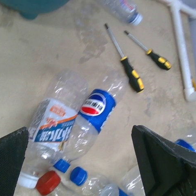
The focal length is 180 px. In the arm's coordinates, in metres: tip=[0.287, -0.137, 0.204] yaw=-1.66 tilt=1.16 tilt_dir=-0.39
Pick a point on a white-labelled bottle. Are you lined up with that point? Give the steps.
White-labelled bottle: pixel (53, 123)
Going straight down, the gripper lands at: (34, 132)
Offset right in the picture: about 0.027 m
Offset up in the picture: about 0.014 m
Picture right, in the arm's axes = (cos(yaw), sin(yaw)) = (cos(-1.66), sin(-1.66)) = (-0.089, -0.996)
Picture up, in the arm's axes = (-sin(yaw), cos(yaw)) = (0.996, -0.089)
Move = offset right * picture right + offset up * picture up = 0.027 * (-0.089, -0.996) + 0.014 * (0.996, -0.089) = (0.012, -0.028) m
Goal = tip + move = (0.287, -0.137) + (0.012, -0.028) = (0.299, -0.165) m
Length of the move = sqrt(0.012^2 + (-0.028)^2) = 0.030 m
Lined up (within 0.02 m)? 0.030 >= 0.02, so no
